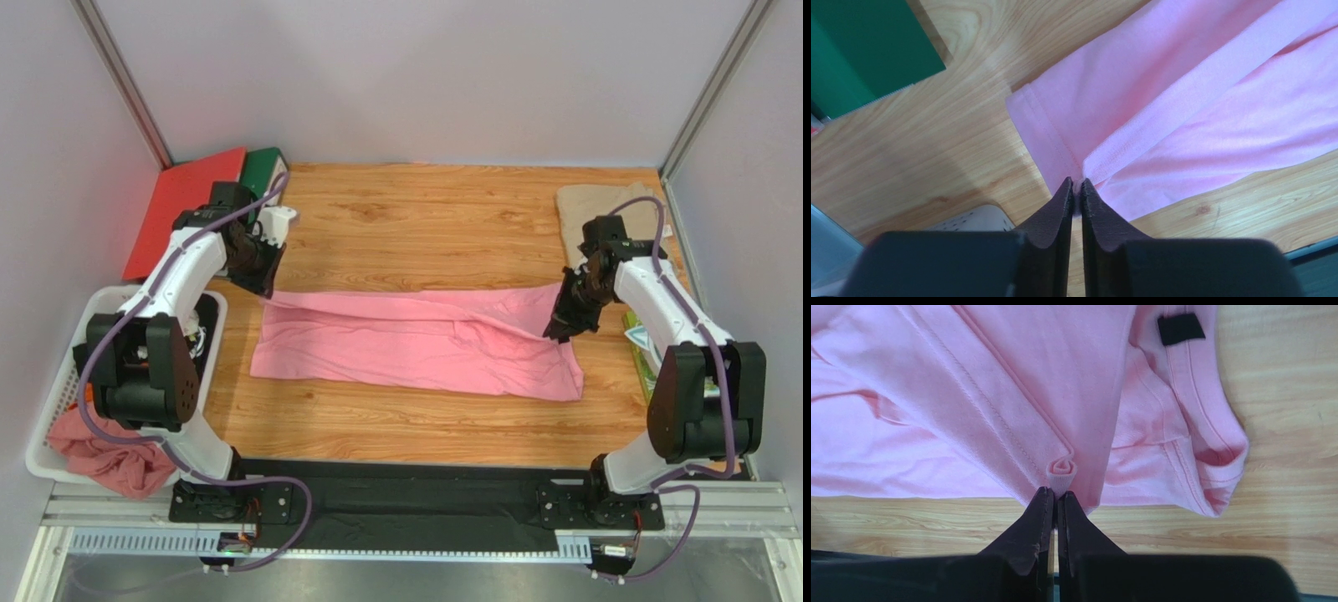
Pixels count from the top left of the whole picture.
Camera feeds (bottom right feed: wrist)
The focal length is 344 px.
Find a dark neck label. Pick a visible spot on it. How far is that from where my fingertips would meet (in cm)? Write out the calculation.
Where the fingertips would meet: at (1057, 495), depth ~ 14.9 cm
Dark neck label: at (1180, 329), depth ~ 16.2 cm
Forward = object depth - fingertip depth = 16.2 - 14.9 = 1.3 cm
Right of the fingertips ~ 5.9 cm
Down from the fingertips ~ -7.7 cm
Total distance = sqrt(forward**2 + right**2 + down**2) = sqrt(1.3**2 + 5.9**2 + (-7.7)**2) = 9.8 cm
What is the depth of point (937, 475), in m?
0.302
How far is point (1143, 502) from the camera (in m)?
0.242
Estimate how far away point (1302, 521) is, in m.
0.225
